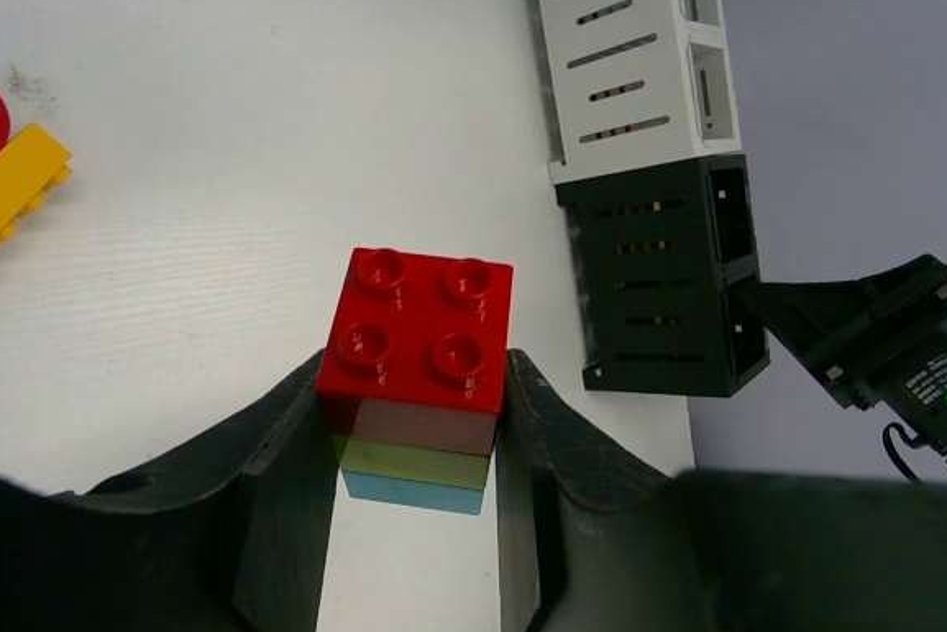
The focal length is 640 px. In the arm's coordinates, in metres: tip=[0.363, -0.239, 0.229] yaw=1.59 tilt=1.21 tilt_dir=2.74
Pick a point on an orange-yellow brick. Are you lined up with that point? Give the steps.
Orange-yellow brick: pixel (5, 191)
Where the gripper would land if lowered straight down: (90, 372)
Error right in the image ≈ -0.047 m
Error up in the image ≈ 0.068 m
Image right, in the arm's axes = (cos(yaw), sin(yaw)) = (cos(1.59), sin(1.59)) = (-0.019, 1.000)
Image up, in the arm's axes = (-sin(yaw), cos(yaw)) = (-1.000, -0.019)
Move = error right * image right + error up * image up = -0.047 * (-0.019, 1.000) + 0.068 * (-1.000, -0.019) = (-0.067, -0.048) m
Goal = tip + move = (0.363, -0.239) + (-0.067, -0.048) = (0.296, -0.287) m
Length of the move = sqrt((-0.067)^2 + (-0.048)^2) = 0.082 m
Lined up (within 0.02 m)? 0.082 >= 0.02, so no
